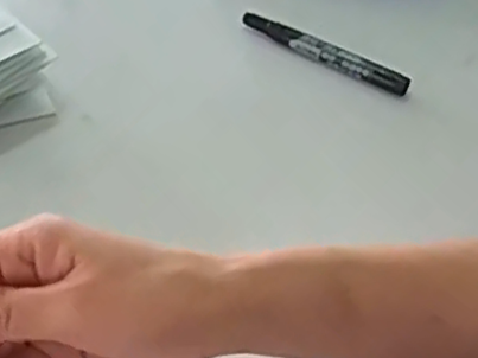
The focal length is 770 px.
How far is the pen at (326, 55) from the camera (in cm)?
55.2
